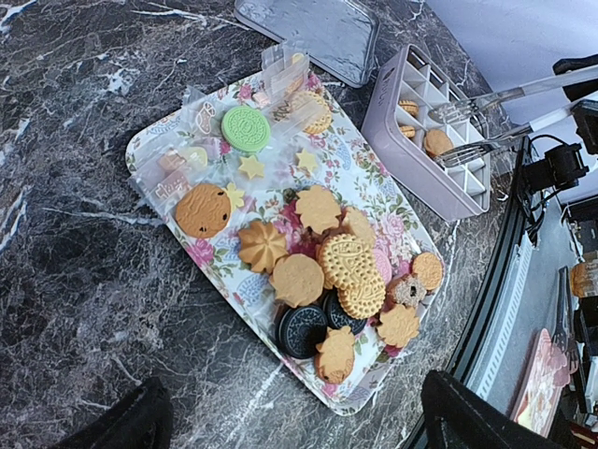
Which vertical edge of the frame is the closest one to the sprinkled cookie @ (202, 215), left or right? Left.
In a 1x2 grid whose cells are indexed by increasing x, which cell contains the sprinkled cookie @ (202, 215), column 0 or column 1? Column 0.
